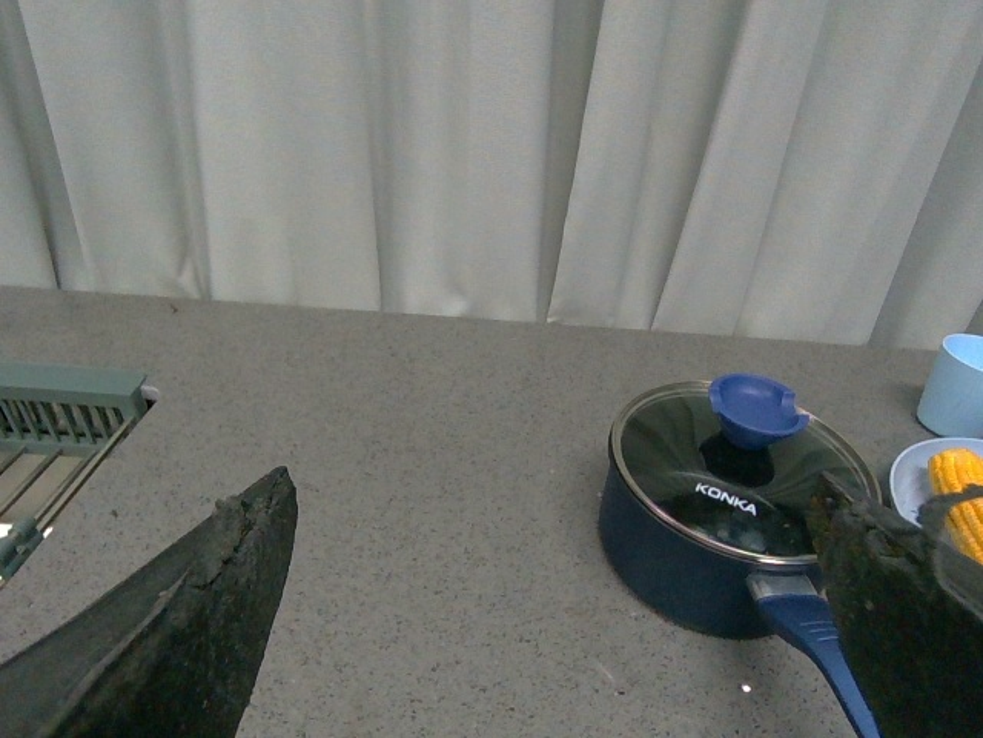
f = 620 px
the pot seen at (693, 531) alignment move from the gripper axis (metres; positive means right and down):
[0.107, 0.185]
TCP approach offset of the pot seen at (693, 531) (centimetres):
18.2
